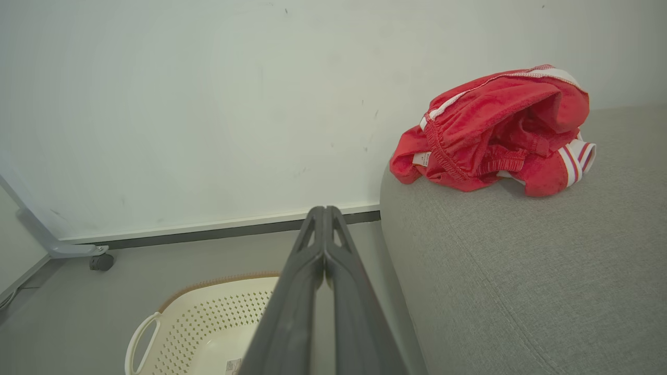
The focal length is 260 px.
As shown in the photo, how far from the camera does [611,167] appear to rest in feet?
1.011

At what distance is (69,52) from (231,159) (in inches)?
16.94

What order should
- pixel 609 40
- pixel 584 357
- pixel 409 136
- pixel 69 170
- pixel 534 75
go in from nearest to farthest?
pixel 584 357 < pixel 534 75 < pixel 409 136 < pixel 609 40 < pixel 69 170

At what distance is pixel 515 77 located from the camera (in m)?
0.280

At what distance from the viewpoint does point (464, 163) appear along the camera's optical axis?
0.300m

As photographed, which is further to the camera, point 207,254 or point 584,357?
point 207,254

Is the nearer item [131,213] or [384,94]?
[384,94]

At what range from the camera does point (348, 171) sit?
2.386ft

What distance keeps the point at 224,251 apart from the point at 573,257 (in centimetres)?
81.7

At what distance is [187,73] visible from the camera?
58.2cm

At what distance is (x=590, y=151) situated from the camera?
0.931 ft

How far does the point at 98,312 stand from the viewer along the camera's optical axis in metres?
0.666

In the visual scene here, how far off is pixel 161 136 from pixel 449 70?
2.434 feet

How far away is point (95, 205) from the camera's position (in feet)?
2.554

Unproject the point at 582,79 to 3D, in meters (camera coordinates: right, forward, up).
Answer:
(0.600, 0.589, 0.310)

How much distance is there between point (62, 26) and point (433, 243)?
0.889 meters

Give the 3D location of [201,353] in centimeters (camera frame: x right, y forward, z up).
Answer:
(-29.7, 55.0, -32.4)

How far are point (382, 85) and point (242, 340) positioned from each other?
673 mm

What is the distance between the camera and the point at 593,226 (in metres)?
0.249

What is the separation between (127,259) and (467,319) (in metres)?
1.003

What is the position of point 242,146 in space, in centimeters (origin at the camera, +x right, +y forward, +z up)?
(-25.2, 68.3, 16.4)

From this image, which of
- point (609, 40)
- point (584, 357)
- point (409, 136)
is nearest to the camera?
point (584, 357)

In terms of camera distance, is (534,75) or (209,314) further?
(209,314)
